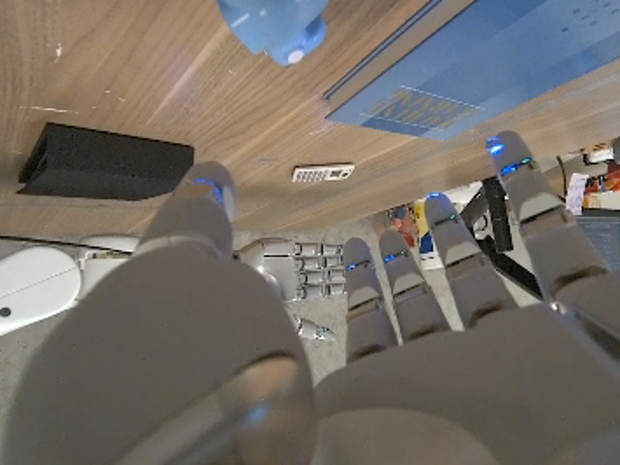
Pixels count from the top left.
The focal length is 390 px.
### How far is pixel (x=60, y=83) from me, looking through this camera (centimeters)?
Looks like 29.4 cm.

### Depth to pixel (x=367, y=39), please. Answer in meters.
It's about 0.271 m away.

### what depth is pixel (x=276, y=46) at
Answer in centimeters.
Depth: 16.7 cm.

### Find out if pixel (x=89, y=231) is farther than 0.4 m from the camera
Yes

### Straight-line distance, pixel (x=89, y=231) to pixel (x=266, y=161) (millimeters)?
Straight line: 468 mm.

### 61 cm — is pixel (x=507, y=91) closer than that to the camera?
Yes

